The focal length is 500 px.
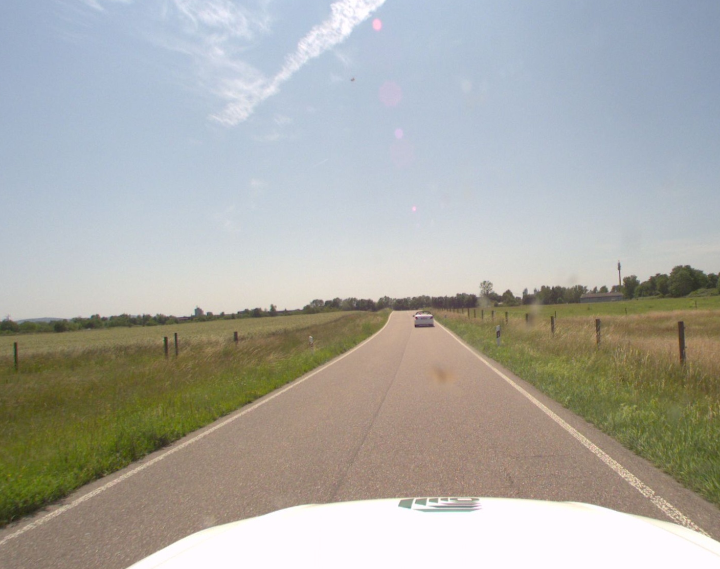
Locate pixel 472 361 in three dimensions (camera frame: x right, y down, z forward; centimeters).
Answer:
(358, 239, 1506)

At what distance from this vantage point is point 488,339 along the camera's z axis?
2081 centimetres

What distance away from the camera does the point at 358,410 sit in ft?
26.6

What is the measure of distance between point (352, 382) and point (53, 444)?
639 centimetres

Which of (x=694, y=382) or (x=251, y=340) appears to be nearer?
(x=694, y=382)

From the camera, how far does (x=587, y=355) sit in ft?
41.5

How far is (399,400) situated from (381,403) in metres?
0.40

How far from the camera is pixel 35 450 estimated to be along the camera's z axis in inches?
294

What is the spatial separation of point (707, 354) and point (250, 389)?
11045 millimetres

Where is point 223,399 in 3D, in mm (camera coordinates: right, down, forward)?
(-2547, 2196, 9900)

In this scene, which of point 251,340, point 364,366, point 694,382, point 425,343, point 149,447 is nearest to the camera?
point 149,447

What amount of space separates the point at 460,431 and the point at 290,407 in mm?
3815

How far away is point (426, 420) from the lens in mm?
6855

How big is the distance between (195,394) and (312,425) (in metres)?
4.79

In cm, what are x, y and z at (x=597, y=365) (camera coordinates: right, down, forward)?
(508, 172, 993)

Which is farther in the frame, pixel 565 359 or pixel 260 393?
pixel 565 359

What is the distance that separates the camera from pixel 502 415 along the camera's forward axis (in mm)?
6924

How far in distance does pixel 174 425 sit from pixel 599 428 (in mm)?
5923

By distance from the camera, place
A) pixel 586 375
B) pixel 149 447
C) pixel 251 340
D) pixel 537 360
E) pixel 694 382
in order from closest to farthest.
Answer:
pixel 149 447, pixel 694 382, pixel 586 375, pixel 537 360, pixel 251 340

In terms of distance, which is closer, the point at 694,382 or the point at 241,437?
the point at 241,437

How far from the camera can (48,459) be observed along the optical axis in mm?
6109

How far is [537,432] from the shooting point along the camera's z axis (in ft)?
19.4

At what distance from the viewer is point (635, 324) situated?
26.0m
